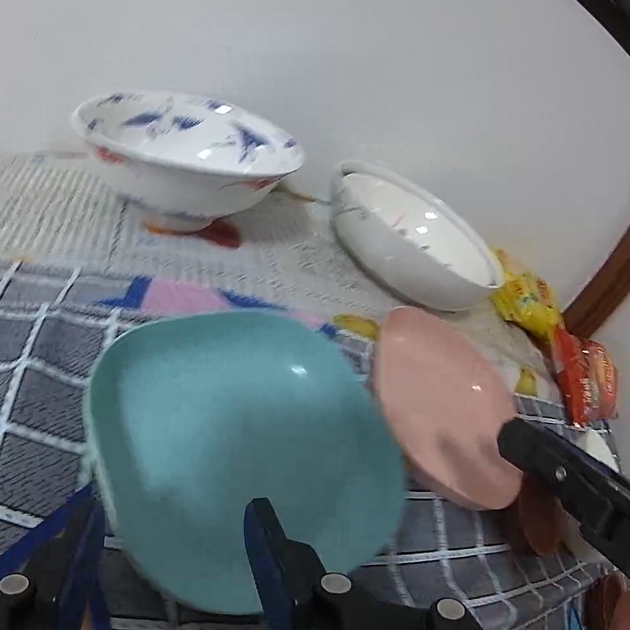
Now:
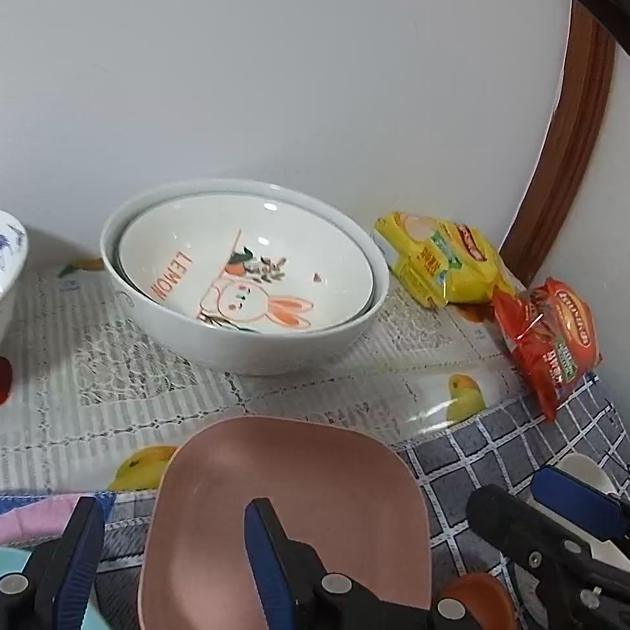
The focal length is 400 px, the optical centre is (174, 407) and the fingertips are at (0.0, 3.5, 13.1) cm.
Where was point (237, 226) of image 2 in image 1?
[401, 212]
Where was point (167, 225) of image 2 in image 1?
[364, 189]
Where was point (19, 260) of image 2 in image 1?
[287, 158]
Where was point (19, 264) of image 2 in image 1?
[288, 160]
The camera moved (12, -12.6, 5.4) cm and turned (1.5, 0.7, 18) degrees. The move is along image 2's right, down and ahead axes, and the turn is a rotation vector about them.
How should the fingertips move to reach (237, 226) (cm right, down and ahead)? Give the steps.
Same point in image 1: (401, 212)
Lens distortion: too large to triangulate
Estimated depth ≈ 31.4 cm
Right of the camera ≈ 5.4 cm
Down from the camera ≈ -15.5 cm
From the fingertips = (right, down, depth) - fingertips = (5.4, -15.5, 31.4) - (0.0, 3.5, 13.1) = (5.4, -19.0, 18.3) cm
If I closed now, would that point be between the fingertips? no
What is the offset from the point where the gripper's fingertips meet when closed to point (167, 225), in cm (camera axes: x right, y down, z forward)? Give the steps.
Same point in image 1: (364, 189)
Lens distortion: too large to triangulate
Estimated depth ≈ 29.5 cm
Right of the camera ≈ -0.6 cm
Down from the camera ≈ -14.5 cm
From the fingertips = (right, down, depth) - fingertips = (-0.6, -14.5, 29.5) - (0.0, 3.5, 13.1) = (-0.6, -18.0, 16.4) cm
If I closed now, would that point be between the fingertips? no
